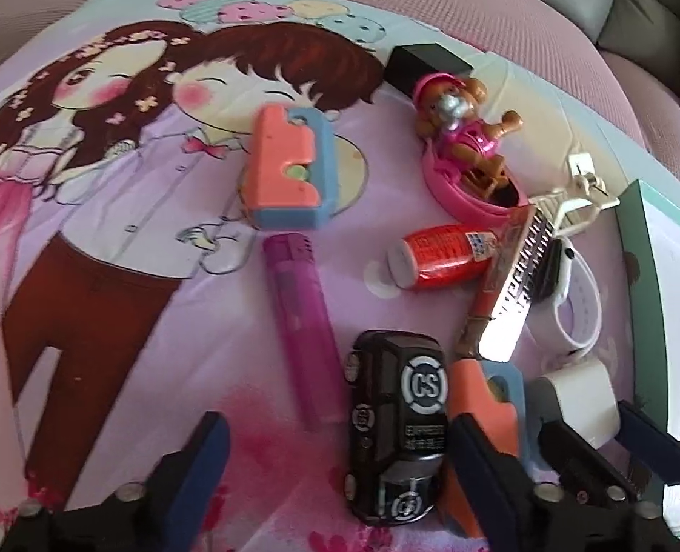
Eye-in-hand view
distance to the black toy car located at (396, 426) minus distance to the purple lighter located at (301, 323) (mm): -32
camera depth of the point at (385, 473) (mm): 107
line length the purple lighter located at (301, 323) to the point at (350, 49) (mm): 217
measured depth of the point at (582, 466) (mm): 99
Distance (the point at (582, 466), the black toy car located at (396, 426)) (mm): 72
